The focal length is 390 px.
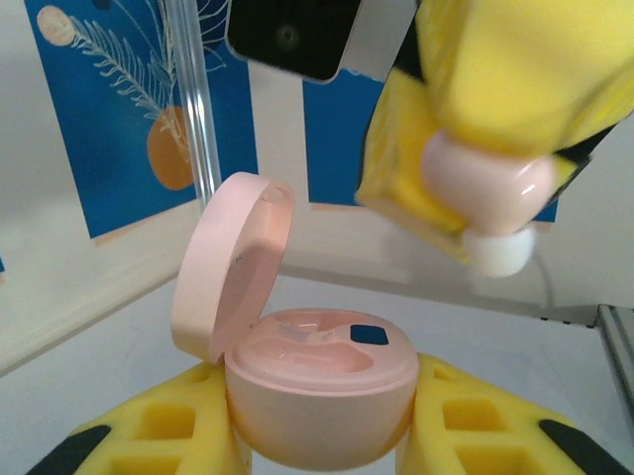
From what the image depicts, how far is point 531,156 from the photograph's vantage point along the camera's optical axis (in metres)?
0.056

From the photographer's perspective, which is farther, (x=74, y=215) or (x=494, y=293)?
(x=494, y=293)

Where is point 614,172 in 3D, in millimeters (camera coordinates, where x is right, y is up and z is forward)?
(410, 89, 532)

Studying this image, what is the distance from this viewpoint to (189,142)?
2.615ft

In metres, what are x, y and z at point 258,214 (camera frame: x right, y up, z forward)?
(-0.015, 0.006, 0.100)

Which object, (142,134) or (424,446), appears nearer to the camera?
(424,446)

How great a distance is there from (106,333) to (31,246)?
0.164 meters

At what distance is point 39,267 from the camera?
1.823 feet

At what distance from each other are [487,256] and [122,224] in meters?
0.712

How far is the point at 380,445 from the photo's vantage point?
6.7 cm

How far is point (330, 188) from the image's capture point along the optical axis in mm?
732

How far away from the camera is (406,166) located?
2.74 inches

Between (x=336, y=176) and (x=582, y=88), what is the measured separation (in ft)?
2.207

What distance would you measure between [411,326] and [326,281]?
0.248 m

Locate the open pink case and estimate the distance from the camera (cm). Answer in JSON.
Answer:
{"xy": [319, 381], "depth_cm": 6.4}

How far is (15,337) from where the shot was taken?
1.757 feet

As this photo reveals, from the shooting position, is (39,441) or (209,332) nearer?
(209,332)

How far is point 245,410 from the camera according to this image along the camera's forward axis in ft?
0.220
